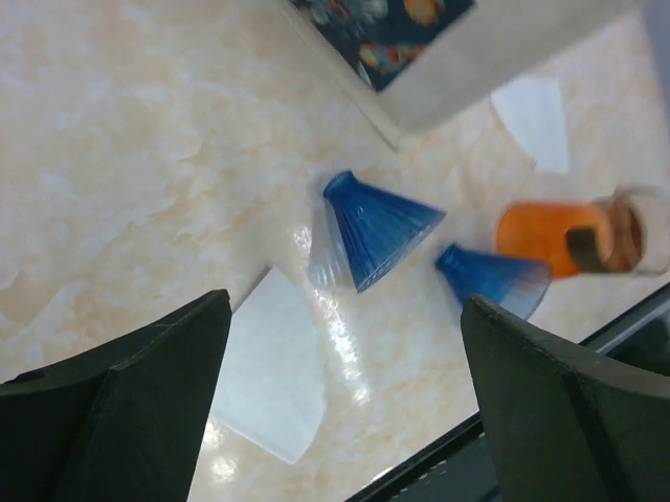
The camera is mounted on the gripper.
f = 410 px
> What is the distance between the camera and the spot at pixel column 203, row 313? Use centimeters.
12.3 centimeters
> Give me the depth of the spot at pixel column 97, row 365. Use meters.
0.082 meters
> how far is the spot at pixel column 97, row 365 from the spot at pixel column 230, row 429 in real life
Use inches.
9.9 inches
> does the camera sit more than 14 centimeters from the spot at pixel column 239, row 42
yes
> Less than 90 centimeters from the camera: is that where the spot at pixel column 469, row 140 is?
yes
